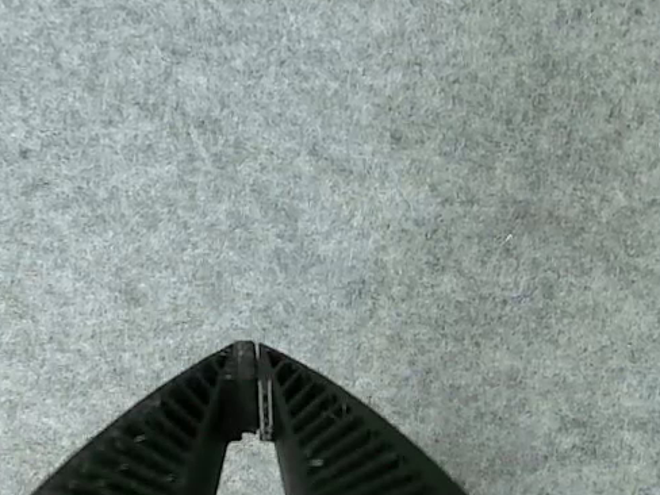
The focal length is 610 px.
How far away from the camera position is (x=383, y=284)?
27.1 cm

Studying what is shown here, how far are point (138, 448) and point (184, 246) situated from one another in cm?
16.9

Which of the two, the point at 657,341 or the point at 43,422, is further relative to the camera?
the point at 657,341

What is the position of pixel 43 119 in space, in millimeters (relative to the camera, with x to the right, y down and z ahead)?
(-116, -52, 243)

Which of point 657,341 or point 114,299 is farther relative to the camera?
point 657,341

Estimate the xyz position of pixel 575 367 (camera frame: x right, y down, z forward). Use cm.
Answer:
(11.1, 5.4, 28.9)

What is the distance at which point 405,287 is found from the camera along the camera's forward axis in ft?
0.90

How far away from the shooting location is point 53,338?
254mm

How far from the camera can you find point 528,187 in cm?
27.5

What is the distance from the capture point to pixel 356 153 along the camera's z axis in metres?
0.26

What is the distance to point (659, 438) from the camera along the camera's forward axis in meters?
0.30

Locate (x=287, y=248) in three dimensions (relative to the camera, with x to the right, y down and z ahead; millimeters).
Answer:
(-18, 0, 263)

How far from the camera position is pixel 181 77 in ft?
0.82

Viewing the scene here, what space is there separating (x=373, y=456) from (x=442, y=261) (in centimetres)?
18.5

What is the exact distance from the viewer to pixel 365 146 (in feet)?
0.86

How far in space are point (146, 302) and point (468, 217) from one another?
0.470 ft

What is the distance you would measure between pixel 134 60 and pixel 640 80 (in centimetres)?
21.3

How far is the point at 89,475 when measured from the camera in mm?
88

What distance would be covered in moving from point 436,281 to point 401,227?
2.9 cm

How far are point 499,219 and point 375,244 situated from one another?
0.181ft
